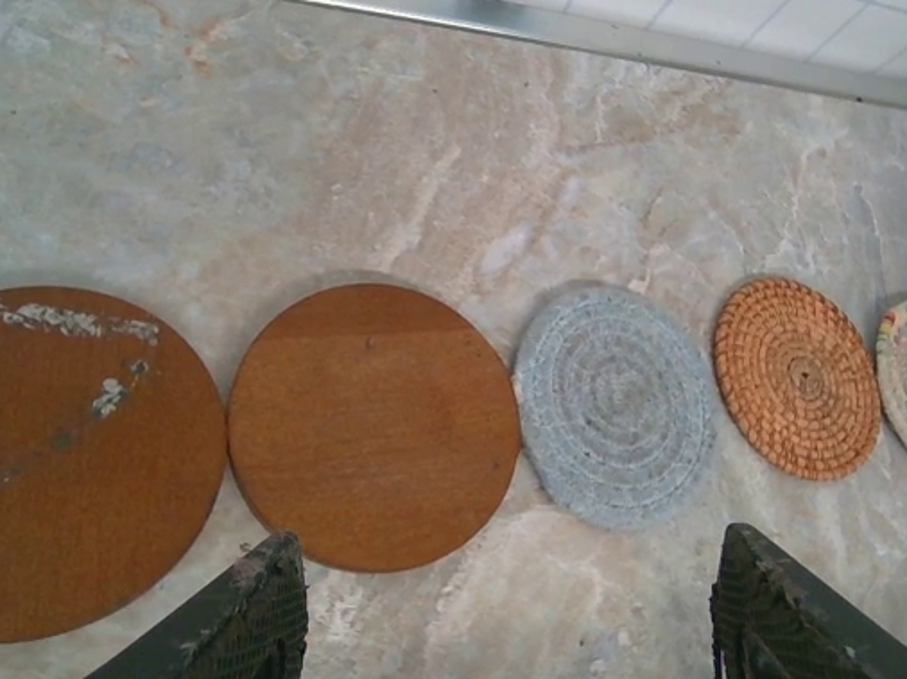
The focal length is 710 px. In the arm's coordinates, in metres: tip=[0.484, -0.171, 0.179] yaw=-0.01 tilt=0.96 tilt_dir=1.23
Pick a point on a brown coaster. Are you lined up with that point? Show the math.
Brown coaster: pixel (373, 420)
Spot straight below the gripper: (305, 602)
Offset right in the image ≈ 0.016 m
Offset up in the image ≈ 0.063 m
Image right, in the arm's axes = (cos(yaw), sin(yaw)) = (cos(-0.01), sin(-0.01)) = (1.000, -0.010)
Image up, in the arm's axes = (-sin(yaw), cos(yaw)) = (0.010, 1.000)
Move = offset right × image right + offset up × image up = 0.016 × (1.000, -0.010) + 0.063 × (0.010, 1.000) = (0.017, 0.063) m
Target = tip + move = (0.484, -0.171) + (0.017, 0.063) = (0.501, -0.108) m
Distance to move = √(0.017² + 0.063²) = 0.065 m
Lined up (within 0.02 m)? 0.065 ≥ 0.02, so no
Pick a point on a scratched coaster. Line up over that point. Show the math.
Scratched coaster: pixel (79, 418)
Spot straight below the gripper: (305, 602)
Offset right in the image ≈ -0.078 m
Offset up in the image ≈ 0.054 m
Image right, in the arm's axes = (cos(yaw), sin(yaw)) = (cos(-0.01), sin(-0.01)) = (1.000, -0.010)
Image up, in the arm's axes = (-sin(yaw), cos(yaw)) = (0.010, 1.000)
Move = offset right × image right + offset up × image up = -0.078 × (1.000, -0.010) + 0.054 × (0.010, 1.000) = (-0.077, 0.055) m
Target = tip + move = (0.484, -0.171) + (-0.077, 0.055) = (0.407, -0.116) m
Distance to move = √((-0.077)² + 0.055²) = 0.095 m
Lined up already (within 0.02 m)? 0.095 ≥ 0.02, so no
